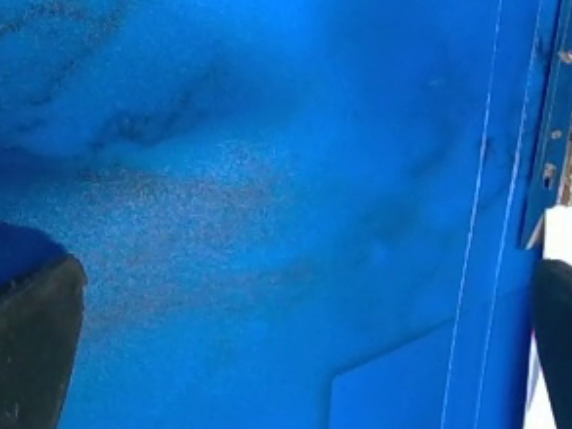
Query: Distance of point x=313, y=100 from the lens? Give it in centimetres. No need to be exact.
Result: approximately 18 centimetres
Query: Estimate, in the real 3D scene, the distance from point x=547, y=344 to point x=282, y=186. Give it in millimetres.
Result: approximately 72 millimetres
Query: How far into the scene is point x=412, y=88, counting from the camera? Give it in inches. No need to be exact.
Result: approximately 8 inches
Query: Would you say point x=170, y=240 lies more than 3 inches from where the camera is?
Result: yes
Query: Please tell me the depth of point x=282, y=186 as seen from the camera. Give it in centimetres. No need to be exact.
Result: approximately 18 centimetres
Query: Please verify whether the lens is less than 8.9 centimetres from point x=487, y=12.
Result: no
